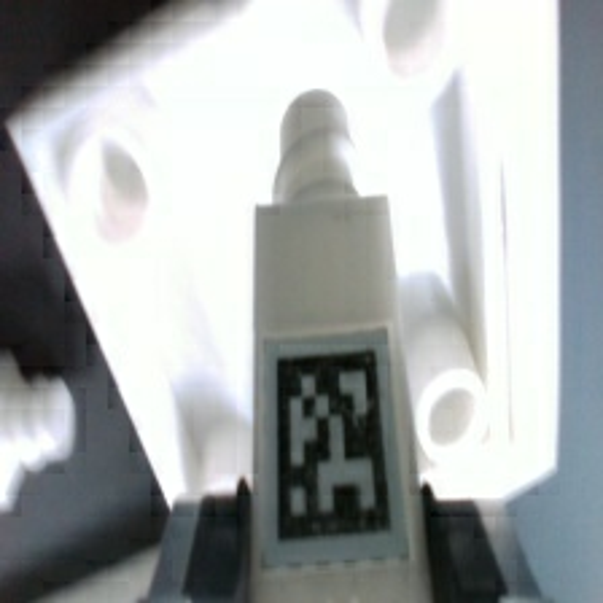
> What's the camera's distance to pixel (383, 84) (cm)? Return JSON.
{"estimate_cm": 18.0}
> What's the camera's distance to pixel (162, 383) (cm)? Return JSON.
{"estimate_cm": 21.9}
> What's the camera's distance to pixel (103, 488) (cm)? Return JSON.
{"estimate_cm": 24.2}
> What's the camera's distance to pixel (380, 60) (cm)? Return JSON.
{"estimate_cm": 17.7}
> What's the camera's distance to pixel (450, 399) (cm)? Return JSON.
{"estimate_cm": 23.1}
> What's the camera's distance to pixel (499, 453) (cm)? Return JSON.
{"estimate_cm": 24.0}
